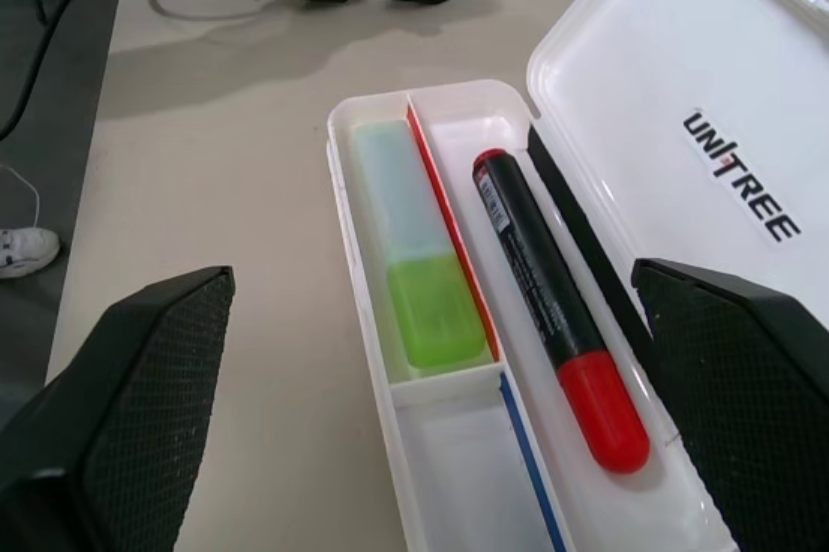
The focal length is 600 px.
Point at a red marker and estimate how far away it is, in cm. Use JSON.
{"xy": [556, 303], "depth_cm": 19.9}
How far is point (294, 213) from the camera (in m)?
0.258
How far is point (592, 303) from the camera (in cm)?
20.7
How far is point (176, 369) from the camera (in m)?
0.076
